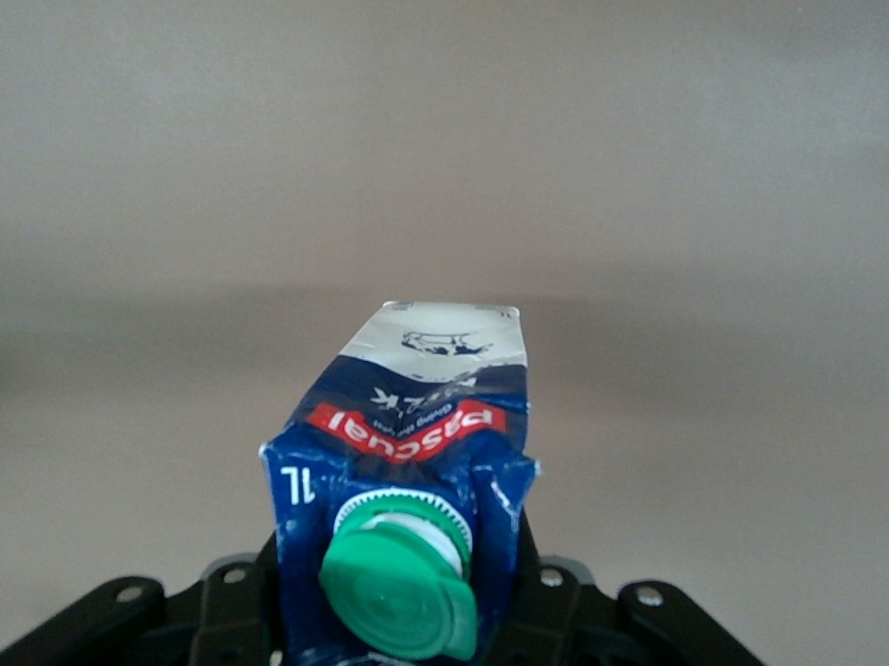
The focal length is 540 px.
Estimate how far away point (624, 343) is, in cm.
52.3
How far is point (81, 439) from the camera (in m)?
0.54
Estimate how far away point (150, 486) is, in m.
0.56
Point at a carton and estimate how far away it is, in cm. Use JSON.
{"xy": [417, 416], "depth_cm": 12.9}
